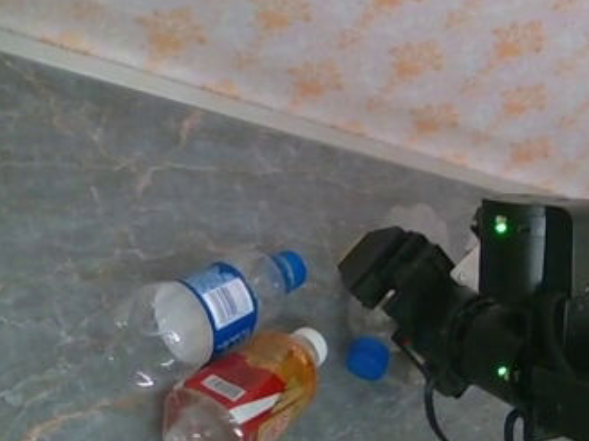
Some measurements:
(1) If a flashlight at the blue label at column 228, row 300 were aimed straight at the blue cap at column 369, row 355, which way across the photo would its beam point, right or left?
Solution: right
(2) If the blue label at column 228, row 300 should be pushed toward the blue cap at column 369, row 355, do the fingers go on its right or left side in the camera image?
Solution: left
